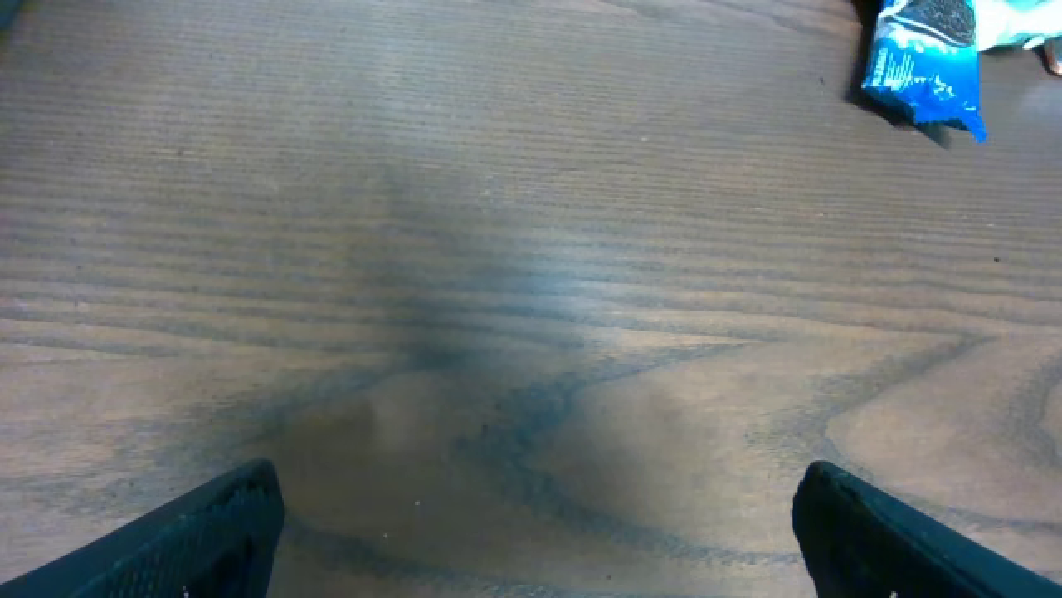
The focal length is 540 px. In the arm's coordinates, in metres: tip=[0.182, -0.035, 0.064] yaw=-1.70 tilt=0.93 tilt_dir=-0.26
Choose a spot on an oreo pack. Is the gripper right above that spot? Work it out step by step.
Oreo pack: at (923, 67)
Where the gripper would land: (486, 524)
Gap right in the picture ≈ 0.203 m
Gap up in the picture ≈ 0.210 m
Picture right, in the arm's axes = (cos(yaw), sin(yaw)) = (cos(-1.70), sin(-1.70)) = (-0.129, -0.992)
Picture up, in the arm's axes = (-sin(yaw), cos(yaw)) = (0.992, -0.129)
Move = gap right · picture right + gap up · picture up = 0.203 · (-0.129, -0.992) + 0.210 · (0.992, -0.129) = (0.182, -0.228) m
New position = tip + move = (0.182, -0.035) + (0.182, -0.228) = (0.364, -0.263) m
Distance to move = √(0.182² + (-0.228)²) = 0.292 m
Lined up (within 0.02 m)? 0.292 ≥ 0.02, so no
